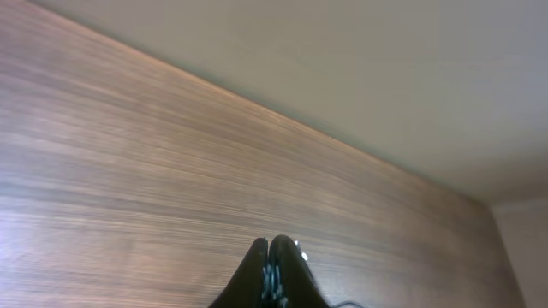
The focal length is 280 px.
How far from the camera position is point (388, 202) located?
2.126 ft

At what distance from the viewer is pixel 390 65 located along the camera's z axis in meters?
0.46

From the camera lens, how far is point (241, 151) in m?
0.47

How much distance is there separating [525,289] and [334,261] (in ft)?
2.64

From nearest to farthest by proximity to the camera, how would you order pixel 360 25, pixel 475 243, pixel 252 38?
pixel 360 25
pixel 252 38
pixel 475 243

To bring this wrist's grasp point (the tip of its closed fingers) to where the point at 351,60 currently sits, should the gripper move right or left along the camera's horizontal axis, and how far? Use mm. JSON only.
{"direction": "right", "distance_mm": 127}

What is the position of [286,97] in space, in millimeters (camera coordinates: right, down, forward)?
(23, -112, 539)

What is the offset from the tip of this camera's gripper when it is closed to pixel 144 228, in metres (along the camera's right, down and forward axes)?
(-0.160, 0.058, 0.247)

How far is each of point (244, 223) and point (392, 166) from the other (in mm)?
468

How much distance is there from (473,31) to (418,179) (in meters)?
0.46

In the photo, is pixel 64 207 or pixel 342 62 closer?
pixel 64 207

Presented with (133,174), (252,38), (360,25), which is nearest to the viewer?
(133,174)

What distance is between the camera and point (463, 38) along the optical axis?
406 millimetres

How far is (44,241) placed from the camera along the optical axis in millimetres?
286

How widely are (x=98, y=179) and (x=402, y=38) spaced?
0.46 meters

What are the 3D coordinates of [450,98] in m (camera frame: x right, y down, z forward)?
(0.333, -0.106, 0.519)

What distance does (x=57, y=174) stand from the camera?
315mm

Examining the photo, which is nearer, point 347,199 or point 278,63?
point 278,63

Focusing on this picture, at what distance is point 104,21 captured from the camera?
1.341 ft

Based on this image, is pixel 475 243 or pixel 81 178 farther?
pixel 475 243

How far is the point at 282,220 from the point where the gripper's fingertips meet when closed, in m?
0.38

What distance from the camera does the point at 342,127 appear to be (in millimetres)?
618

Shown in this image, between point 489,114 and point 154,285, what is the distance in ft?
2.17

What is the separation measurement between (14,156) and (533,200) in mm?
1300

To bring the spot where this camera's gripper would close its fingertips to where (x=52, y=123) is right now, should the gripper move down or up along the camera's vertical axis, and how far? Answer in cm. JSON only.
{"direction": "up", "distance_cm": 7.1}

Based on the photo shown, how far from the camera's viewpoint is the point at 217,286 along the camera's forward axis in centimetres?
36.3

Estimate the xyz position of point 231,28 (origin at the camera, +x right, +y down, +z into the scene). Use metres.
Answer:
(-0.064, -0.189, 0.413)
